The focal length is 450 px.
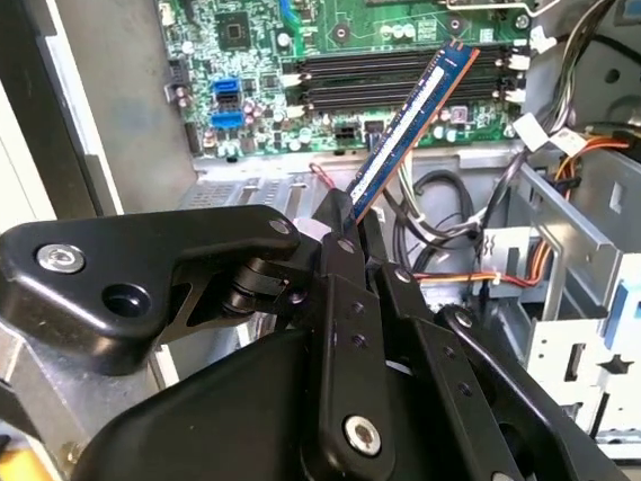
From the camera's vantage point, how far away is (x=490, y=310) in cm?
35.2

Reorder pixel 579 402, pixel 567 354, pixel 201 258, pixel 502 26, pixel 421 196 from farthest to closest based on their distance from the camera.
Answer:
pixel 421 196
pixel 502 26
pixel 579 402
pixel 567 354
pixel 201 258

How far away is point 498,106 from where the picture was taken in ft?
1.025

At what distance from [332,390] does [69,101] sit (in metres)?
0.164

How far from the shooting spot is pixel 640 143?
0.269 metres

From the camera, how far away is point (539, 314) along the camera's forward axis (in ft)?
1.094

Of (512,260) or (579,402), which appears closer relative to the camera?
(579,402)

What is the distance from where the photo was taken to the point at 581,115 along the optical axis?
320mm

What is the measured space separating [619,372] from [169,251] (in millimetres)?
248

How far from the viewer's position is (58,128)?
174 mm

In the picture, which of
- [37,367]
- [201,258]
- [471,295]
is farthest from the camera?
[471,295]

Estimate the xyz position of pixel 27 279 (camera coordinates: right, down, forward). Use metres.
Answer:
(-0.041, 0.006, 0.063)

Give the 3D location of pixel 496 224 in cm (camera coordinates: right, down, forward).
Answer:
(14.4, -1.3, 36.2)

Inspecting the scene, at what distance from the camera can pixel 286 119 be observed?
1.058ft

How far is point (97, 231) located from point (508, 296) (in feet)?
1.079

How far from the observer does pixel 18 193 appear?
0.375m

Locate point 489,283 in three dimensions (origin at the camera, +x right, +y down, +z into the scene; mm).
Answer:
(126, 32, 331)

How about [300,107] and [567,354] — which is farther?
[300,107]

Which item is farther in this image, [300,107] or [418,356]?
[300,107]

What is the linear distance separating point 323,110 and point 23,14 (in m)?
0.194

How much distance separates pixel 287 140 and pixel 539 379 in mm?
226

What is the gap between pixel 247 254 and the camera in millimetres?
99

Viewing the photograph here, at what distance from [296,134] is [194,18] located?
10.2 cm
